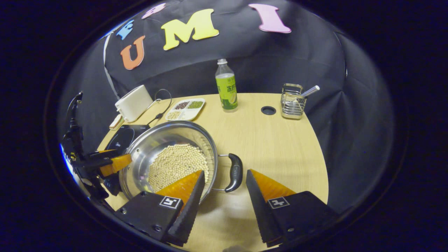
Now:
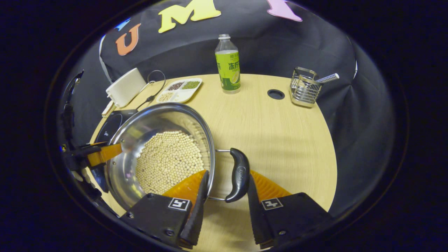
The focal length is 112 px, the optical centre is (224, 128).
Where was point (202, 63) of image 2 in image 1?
[204, 83]
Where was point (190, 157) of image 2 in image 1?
[197, 164]
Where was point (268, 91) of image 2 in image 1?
[262, 108]
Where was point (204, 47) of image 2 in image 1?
[206, 67]
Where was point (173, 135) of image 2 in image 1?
[182, 147]
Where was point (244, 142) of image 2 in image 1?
[242, 152]
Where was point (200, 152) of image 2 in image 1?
[205, 160]
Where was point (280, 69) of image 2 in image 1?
[273, 85]
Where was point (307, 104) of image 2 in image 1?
[295, 116]
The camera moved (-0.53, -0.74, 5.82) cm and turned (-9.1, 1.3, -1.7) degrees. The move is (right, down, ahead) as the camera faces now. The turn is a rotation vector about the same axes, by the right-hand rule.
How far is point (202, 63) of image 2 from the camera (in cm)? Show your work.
Match in image 1: (204, 83)
Lens distortion: too large to triangulate
Depth by eye ≈ 49.5 cm
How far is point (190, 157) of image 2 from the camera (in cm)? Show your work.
Match in image 1: (197, 164)
Lens distortion: too large to triangulate
Depth by eye ≈ 21.1 cm
